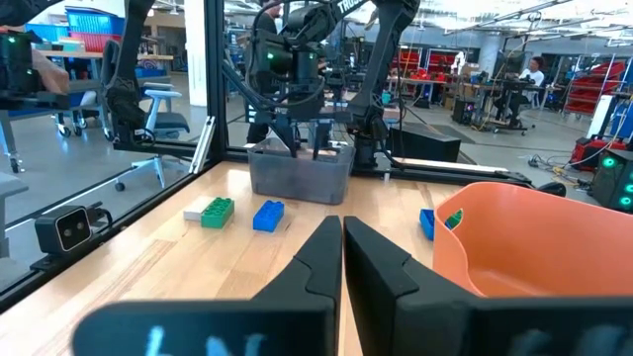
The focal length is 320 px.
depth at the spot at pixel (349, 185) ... 26.7in
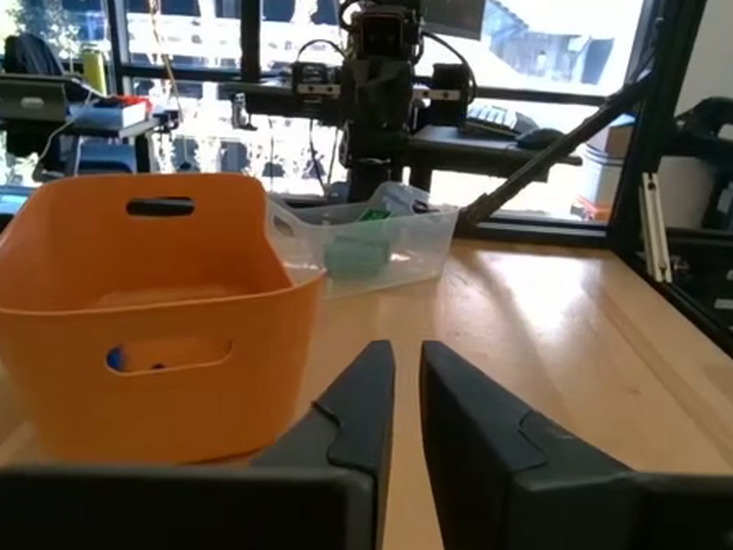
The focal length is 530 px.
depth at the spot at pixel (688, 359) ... 19.8in
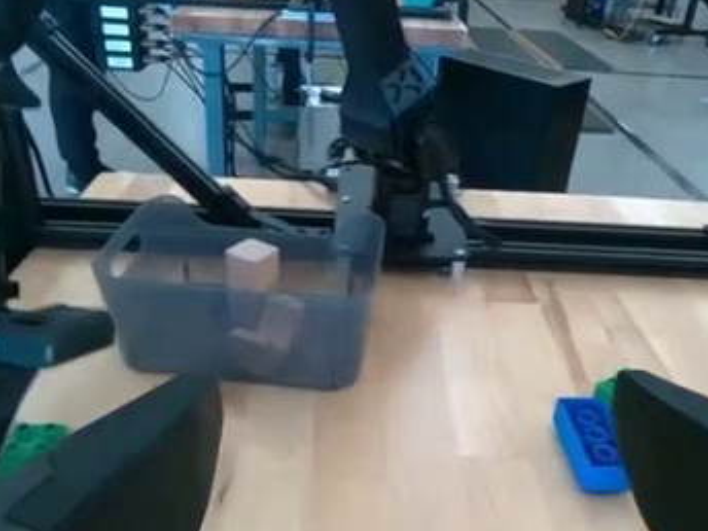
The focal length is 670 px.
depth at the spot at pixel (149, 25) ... 70.2in
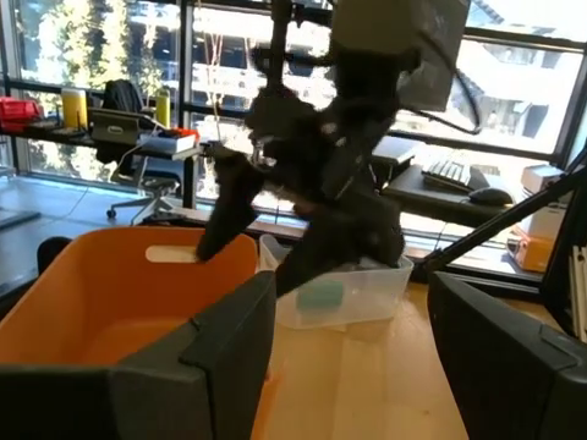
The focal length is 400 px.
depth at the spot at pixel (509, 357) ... 2.6in
